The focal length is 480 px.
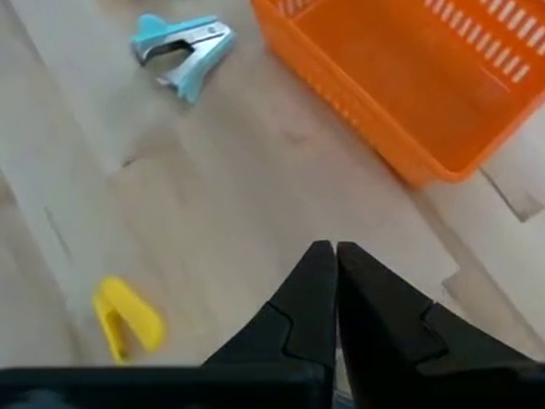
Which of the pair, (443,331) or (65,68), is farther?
(65,68)

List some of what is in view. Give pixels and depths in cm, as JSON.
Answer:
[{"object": "pale stapler remover", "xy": [184, 42], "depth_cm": 26.8}]

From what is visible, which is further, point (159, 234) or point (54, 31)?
point (54, 31)

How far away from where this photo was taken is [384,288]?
0.081m

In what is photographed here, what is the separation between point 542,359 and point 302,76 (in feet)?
0.644

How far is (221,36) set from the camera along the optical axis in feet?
0.900

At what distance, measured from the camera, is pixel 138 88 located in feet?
0.911

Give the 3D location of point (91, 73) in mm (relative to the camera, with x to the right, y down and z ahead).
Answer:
(-104, -76, 280)

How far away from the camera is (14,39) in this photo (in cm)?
28.7

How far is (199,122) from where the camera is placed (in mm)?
272

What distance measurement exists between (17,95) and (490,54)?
27.3 cm

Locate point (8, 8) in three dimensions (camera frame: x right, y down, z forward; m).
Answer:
(-0.159, -0.119, 0.293)

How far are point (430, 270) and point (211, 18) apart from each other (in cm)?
18.6

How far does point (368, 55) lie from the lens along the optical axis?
0.925 ft

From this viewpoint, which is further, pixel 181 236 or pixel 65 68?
pixel 65 68

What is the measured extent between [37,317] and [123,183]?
0.078 meters

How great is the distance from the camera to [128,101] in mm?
275

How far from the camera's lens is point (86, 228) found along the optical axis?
0.837 ft
